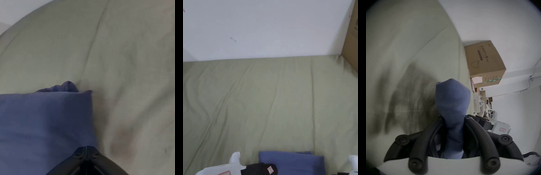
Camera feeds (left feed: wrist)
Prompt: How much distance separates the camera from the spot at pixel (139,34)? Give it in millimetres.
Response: 210 mm

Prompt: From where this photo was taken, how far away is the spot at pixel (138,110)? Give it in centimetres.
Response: 13.9 cm

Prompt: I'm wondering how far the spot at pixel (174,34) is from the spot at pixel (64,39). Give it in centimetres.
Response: 26.0 cm

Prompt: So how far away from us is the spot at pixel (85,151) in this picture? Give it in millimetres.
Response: 92 mm

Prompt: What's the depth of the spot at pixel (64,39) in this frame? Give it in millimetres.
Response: 285 mm

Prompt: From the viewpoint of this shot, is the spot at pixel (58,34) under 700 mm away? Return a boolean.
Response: true

